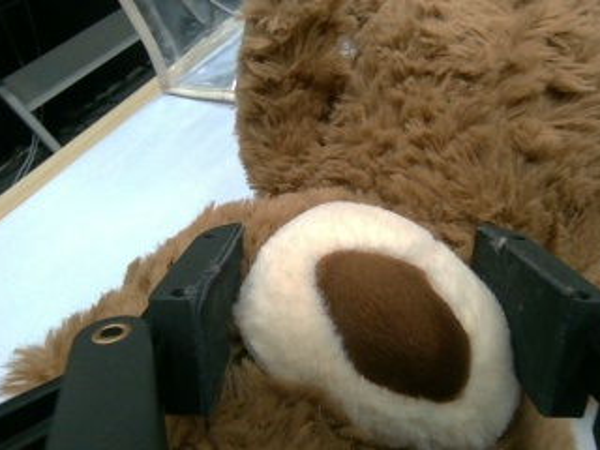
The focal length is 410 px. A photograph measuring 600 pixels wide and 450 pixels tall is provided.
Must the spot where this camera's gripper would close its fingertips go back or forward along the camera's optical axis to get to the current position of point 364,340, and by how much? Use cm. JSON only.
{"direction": "back", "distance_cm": 3.4}

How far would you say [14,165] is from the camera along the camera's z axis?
1.834m

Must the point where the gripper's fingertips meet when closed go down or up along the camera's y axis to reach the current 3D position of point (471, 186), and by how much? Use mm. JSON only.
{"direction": "up", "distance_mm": 20}

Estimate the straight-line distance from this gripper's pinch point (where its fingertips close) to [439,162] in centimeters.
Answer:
4.7

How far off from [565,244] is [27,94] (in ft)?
6.622

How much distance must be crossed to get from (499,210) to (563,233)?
0.022 metres

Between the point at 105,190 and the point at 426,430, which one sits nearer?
the point at 426,430

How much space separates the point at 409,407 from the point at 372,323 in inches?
0.68

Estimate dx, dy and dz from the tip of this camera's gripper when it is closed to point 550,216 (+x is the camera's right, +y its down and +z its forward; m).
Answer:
(0.066, -0.010, 0.016)

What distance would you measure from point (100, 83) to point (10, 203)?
186.5cm

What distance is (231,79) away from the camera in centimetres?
41.5

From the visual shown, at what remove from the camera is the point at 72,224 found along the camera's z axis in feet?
1.078

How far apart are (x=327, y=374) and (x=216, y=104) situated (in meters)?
0.356

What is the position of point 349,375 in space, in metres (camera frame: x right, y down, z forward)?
(0.010, 0.029, 0.079)

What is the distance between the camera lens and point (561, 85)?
13.0 centimetres

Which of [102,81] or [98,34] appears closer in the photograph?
[98,34]

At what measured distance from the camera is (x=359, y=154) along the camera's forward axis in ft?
0.481

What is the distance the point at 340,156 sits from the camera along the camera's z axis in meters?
0.151

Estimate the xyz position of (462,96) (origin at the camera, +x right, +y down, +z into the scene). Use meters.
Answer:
(0.055, -0.044, 0.135)

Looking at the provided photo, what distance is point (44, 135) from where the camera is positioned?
5.878 feet

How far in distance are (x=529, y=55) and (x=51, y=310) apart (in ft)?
0.971

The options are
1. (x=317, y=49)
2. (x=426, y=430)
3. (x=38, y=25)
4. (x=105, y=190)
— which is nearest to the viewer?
(x=426, y=430)

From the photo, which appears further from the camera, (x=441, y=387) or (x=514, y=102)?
(x=514, y=102)

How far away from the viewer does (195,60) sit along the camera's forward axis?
1.492 feet

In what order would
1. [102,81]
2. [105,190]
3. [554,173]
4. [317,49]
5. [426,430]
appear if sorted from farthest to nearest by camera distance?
[102,81]
[105,190]
[317,49]
[554,173]
[426,430]

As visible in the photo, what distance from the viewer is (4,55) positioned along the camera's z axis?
5.166 feet

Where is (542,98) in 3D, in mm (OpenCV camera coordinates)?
(81, -42, 131)
